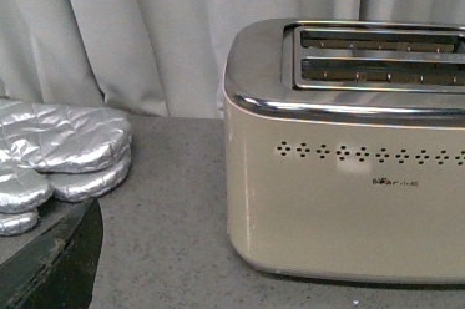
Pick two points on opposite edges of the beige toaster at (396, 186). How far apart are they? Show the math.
True size ≈ 22.2 cm
Endpoints: (393, 282), (402, 24)
Size in the image = √((402 − 393)² + (282 − 24)²) = 258 px
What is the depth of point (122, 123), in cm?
54.0
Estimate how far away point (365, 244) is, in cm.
38.6
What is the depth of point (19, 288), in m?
0.072
